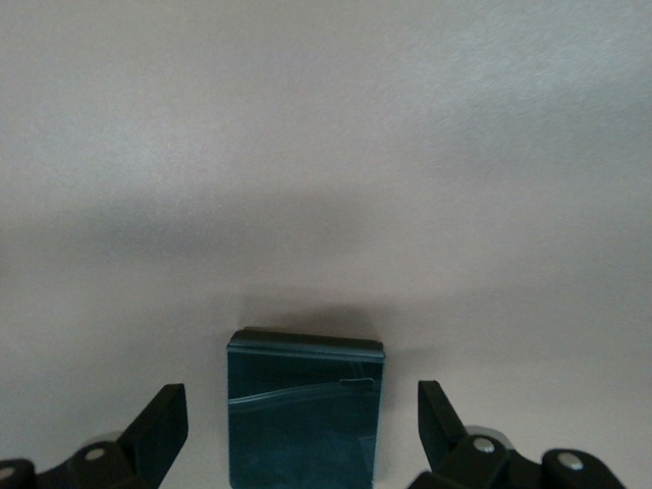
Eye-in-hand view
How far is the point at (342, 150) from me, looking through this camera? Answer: 17.1 cm
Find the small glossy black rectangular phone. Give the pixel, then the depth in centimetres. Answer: (307, 413), 18.4 cm
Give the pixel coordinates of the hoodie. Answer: This photo doesn't show any hoodie.
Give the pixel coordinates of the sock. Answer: I can't see the sock here.
